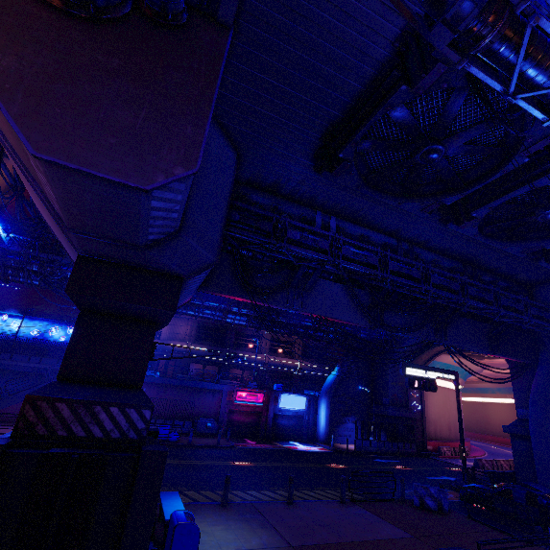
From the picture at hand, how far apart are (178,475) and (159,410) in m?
14.3

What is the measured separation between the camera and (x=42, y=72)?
5.28 metres

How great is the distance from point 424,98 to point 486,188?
205 inches

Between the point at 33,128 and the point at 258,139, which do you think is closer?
the point at 33,128

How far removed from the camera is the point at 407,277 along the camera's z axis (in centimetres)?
1427

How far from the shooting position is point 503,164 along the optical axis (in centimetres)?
943

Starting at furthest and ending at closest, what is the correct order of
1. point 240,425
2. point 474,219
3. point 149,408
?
1. point 240,425
2. point 474,219
3. point 149,408

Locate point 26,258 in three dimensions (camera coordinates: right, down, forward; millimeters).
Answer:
(-18538, -1209, 23148)

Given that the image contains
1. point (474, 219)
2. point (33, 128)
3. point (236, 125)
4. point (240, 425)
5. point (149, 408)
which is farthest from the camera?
point (240, 425)

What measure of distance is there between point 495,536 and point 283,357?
31.0 meters

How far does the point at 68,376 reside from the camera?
8.24 metres

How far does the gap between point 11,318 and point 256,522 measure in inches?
1601

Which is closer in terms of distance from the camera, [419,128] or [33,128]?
[33,128]

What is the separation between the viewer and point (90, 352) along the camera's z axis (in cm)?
859

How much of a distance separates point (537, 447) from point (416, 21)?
80.4ft

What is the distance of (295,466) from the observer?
69.8 ft

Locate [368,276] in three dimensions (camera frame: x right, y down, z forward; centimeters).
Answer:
(402, 9, 1320)

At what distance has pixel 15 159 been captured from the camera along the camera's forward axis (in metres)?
8.64

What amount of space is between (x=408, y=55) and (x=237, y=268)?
9417 millimetres

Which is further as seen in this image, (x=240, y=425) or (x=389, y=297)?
(x=240, y=425)

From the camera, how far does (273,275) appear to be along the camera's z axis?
1540 cm

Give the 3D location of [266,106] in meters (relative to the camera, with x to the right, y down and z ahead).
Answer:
(-0.27, -5.32, 9.72)

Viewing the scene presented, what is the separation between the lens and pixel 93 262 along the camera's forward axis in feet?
29.0
